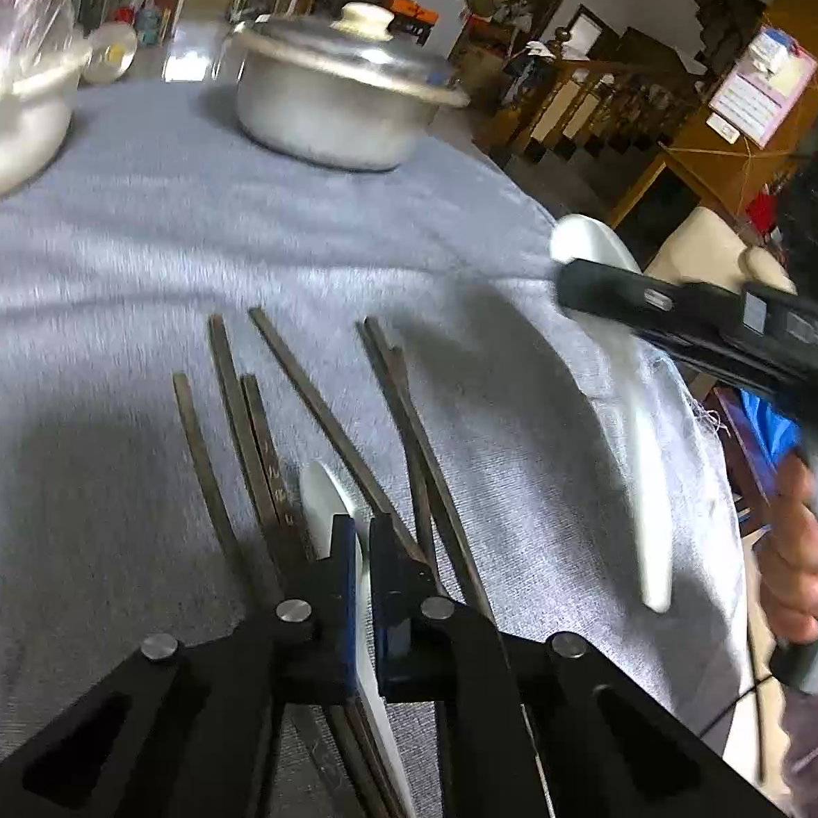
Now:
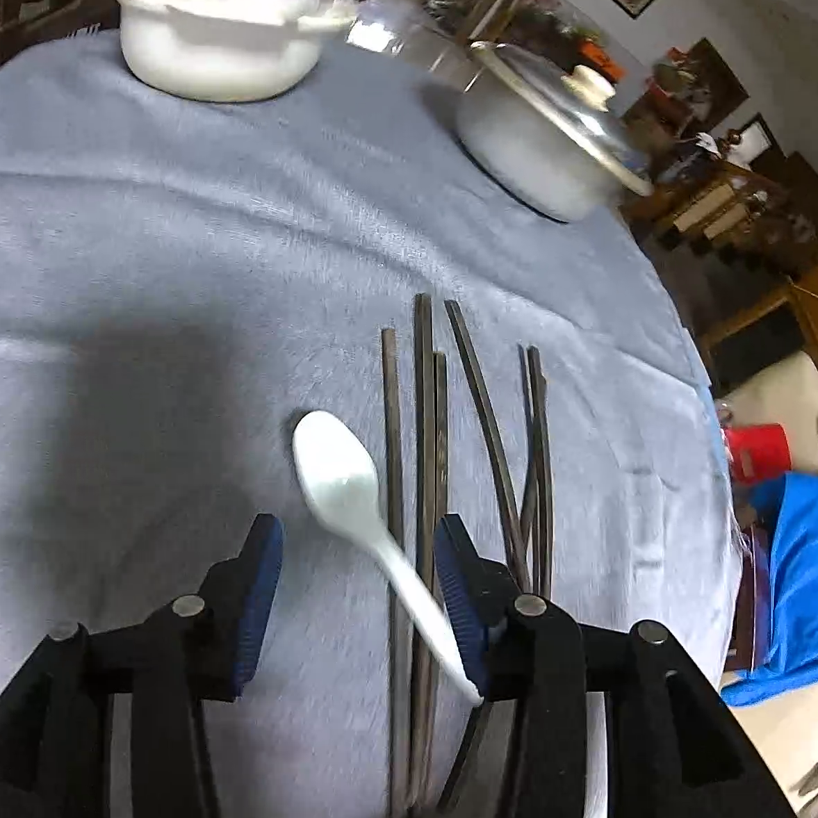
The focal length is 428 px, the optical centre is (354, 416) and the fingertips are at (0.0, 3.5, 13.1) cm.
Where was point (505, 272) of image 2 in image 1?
[321, 249]
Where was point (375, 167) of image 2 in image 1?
[147, 198]
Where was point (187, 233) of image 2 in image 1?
out of view
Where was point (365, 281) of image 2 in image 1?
[146, 330]
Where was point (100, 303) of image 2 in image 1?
out of view
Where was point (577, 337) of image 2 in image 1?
[430, 284]
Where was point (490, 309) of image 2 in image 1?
[307, 297]
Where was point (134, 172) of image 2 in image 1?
out of view
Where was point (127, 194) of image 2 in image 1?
out of view
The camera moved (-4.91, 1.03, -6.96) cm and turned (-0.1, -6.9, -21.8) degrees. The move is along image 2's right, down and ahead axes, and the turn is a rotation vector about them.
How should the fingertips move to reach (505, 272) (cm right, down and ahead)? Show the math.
Same point in image 1: (321, 249)
Lens distortion: too large to triangulate
Estimated depth ≈ 27.3 cm
Right of the camera ≈ 10.5 cm
Down from the camera ≈ -10.0 cm
From the fingertips = (right, down, depth) - fingertips = (10.5, -10.0, 27.3) - (0.0, 3.5, 13.1) = (10.5, -13.5, 14.2) cm
Is that point where the fingertips would close? no
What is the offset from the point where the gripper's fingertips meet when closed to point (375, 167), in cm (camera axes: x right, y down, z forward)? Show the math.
Same point in image 1: (147, 198)
Lens distortion: too large to triangulate
Estimated depth ≈ 26.2 cm
Right of the camera ≈ 1.5 cm
Down from the camera ≈ -17.4 cm
From the fingertips = (right, down, depth) - fingertips = (1.5, -17.4, 26.2) - (0.0, 3.5, 13.1) = (1.5, -20.9, 13.1) cm
Is that point where the fingertips would close? no
